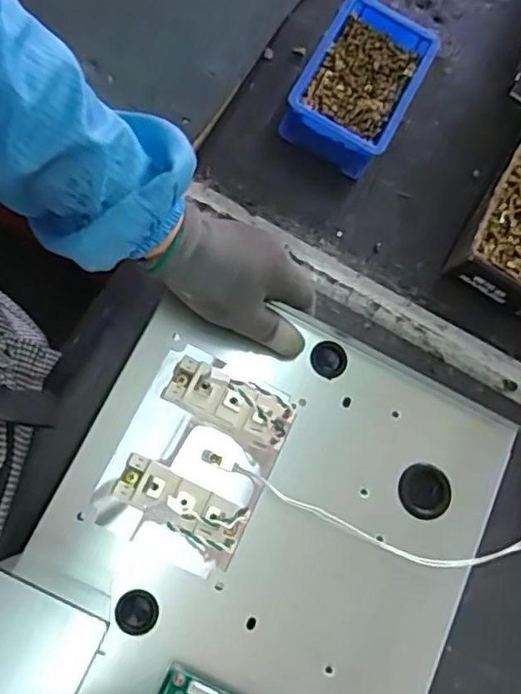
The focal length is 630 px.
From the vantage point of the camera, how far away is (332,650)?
0.461 metres

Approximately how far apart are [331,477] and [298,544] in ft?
0.189

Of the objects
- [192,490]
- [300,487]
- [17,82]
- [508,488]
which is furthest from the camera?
[508,488]

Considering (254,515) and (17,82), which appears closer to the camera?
(17,82)

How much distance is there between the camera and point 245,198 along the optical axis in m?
0.603

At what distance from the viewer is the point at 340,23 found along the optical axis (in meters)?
0.623

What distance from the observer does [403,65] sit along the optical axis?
638mm

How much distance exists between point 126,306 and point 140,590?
24.2 centimetres

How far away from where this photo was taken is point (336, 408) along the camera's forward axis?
508 millimetres

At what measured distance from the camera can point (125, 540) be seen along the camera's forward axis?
17.59 inches

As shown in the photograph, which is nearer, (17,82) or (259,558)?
(17,82)

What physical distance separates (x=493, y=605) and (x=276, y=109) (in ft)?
1.637

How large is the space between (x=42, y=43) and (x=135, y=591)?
0.358m

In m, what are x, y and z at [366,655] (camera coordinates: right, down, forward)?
(0.076, 0.226, 0.464)

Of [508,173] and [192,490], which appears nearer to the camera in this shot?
[192,490]

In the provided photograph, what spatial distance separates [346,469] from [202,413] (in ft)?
0.408

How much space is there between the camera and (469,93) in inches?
27.23

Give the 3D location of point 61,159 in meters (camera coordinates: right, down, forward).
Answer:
(-0.121, -0.113, 0.377)

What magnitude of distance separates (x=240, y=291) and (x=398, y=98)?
28.8 centimetres

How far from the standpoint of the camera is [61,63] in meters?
0.369

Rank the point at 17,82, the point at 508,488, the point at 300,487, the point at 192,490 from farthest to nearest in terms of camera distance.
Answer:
the point at 508,488, the point at 300,487, the point at 192,490, the point at 17,82

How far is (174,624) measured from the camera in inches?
17.35

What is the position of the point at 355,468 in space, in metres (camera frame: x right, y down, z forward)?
(0.073, 0.096, 0.499)
